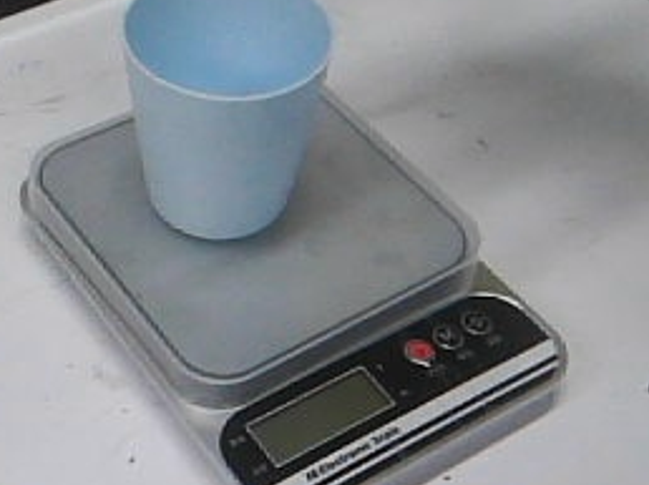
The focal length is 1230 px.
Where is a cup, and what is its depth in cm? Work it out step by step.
Location: (225, 41)
Edges: (134, 104), (318, 104)
Apparent size = 318 - 134 = 184 px
True size ~ 6.4 cm
Distance = focal length * true size / apparent size = 1230 * 6.4 / 184 = 42.8 cm
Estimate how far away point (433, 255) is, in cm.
48.2
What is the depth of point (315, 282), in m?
0.470
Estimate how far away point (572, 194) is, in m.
0.559
